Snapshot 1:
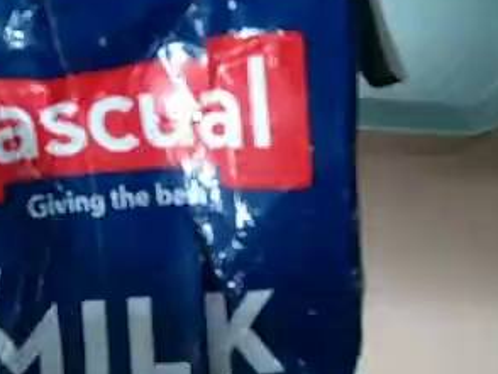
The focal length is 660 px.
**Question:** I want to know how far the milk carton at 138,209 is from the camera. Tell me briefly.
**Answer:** 75mm from the camera.

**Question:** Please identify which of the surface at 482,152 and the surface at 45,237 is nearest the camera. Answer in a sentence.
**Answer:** The surface at 45,237 is in front.

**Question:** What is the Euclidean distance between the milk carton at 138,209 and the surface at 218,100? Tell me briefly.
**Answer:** Roughly 15mm.

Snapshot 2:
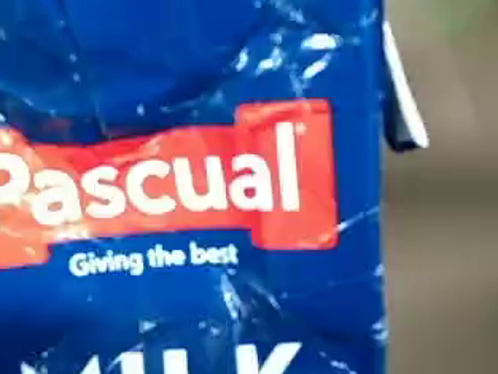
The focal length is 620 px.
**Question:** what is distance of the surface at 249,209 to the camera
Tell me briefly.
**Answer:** Close to 74mm.

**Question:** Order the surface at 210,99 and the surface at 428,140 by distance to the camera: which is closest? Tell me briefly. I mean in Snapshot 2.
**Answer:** The surface at 210,99, by the look of it.

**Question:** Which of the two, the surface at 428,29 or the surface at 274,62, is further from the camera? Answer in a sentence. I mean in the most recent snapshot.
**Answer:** I think the surface at 428,29.

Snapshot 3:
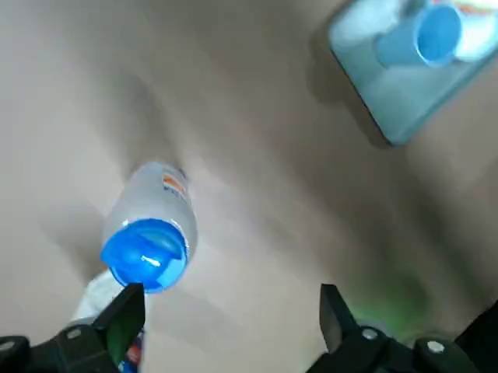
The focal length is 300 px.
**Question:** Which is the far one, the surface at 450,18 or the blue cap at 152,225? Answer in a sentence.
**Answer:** The more distant is the surface at 450,18.

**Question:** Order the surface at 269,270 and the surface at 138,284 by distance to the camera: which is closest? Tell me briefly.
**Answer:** Should be the surface at 138,284.

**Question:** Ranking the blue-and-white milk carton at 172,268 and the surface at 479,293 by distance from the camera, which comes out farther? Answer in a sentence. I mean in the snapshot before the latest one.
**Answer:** It would be the surface at 479,293.

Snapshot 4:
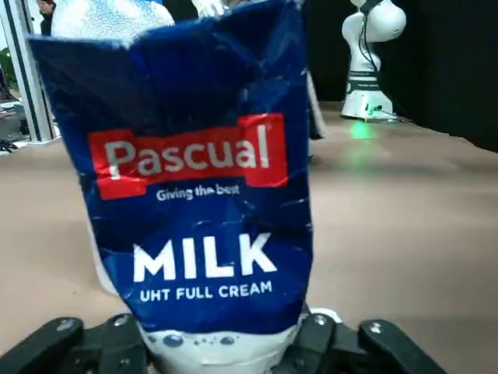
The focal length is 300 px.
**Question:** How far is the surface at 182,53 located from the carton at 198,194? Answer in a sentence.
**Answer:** I'd say 33mm.

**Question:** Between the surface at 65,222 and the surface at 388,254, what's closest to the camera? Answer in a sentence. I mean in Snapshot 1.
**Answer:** It looks like the surface at 65,222 is nearer.

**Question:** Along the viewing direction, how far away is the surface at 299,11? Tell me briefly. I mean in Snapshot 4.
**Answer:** Depth: 65mm.

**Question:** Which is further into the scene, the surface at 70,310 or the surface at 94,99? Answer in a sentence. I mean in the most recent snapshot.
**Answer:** I'd go with the surface at 70,310.

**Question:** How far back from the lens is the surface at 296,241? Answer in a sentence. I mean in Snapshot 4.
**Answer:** That's 81mm.

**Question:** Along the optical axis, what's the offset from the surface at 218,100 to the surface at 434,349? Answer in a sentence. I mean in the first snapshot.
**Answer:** The surface at 434,349 sits 312mm further back.

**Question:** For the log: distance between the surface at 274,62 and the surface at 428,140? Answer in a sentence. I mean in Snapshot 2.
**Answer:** They're about 718mm apart.

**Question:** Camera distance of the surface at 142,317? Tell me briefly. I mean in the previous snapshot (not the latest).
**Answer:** About 137mm.

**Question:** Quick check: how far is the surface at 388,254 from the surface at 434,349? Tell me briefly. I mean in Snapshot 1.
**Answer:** ~75mm

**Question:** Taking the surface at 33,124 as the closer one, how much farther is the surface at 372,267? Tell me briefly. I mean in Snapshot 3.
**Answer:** Estimated 215mm.

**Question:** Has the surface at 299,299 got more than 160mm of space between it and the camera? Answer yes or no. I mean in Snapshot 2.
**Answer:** No

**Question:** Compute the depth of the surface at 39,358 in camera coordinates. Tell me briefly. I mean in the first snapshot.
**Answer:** About 77mm.

